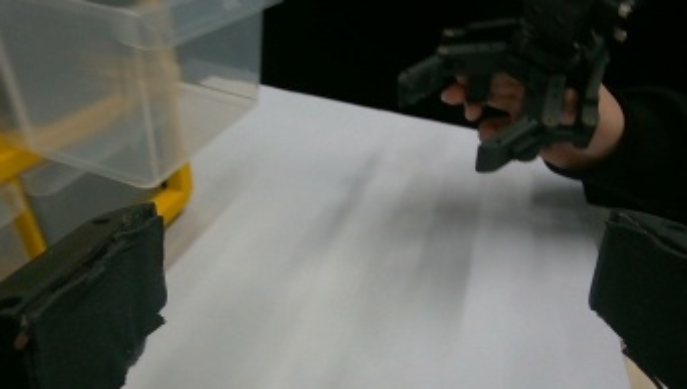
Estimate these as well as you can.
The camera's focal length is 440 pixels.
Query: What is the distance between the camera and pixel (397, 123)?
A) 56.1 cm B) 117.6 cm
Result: A
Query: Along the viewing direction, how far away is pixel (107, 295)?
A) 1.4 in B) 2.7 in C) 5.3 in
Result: B
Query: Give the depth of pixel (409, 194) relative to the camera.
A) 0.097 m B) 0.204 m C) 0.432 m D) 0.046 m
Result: C
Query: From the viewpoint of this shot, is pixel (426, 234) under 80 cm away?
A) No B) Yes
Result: B
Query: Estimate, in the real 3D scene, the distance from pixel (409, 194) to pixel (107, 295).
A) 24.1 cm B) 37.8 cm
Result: B
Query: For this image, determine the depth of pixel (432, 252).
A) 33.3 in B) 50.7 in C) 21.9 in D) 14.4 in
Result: D
